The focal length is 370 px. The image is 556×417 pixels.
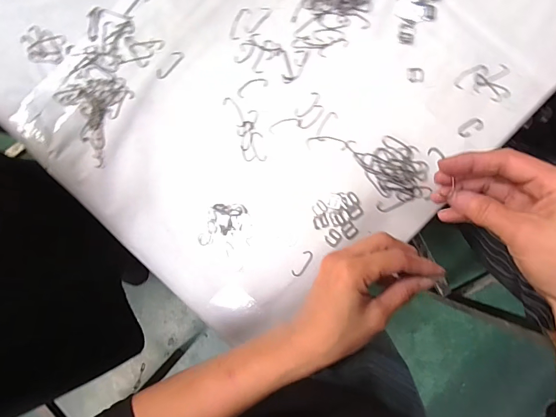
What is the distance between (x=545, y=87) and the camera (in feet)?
1.447

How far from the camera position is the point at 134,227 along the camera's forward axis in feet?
1.509

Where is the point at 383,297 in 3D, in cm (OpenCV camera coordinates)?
(8.1, 6.9, 28.4)

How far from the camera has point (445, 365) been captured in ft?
3.959

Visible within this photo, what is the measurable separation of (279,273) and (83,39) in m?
0.390

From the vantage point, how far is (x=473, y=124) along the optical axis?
0.447 meters

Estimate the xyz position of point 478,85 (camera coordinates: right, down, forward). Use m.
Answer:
(0.243, -0.149, 0.449)

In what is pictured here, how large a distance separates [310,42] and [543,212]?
1.095 ft

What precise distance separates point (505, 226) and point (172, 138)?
14.48 inches

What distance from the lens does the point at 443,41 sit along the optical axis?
1.488 feet

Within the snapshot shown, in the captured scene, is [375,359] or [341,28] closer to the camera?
[341,28]

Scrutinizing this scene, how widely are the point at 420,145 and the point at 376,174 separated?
62 mm

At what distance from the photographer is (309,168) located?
0.457m

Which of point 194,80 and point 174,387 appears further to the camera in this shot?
point 194,80

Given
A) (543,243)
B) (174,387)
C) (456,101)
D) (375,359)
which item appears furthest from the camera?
(375,359)

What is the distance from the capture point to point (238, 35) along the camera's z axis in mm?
465

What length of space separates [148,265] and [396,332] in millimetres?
929

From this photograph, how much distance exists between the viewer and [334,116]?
1.499 ft

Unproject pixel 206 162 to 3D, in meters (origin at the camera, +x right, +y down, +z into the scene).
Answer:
(-0.088, -0.057, 0.459)

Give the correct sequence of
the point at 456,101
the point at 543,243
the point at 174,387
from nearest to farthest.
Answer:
1. the point at 543,243
2. the point at 174,387
3. the point at 456,101

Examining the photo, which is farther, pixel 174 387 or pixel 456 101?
pixel 456 101

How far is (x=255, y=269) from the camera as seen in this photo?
455 millimetres

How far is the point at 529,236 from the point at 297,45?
0.346 m
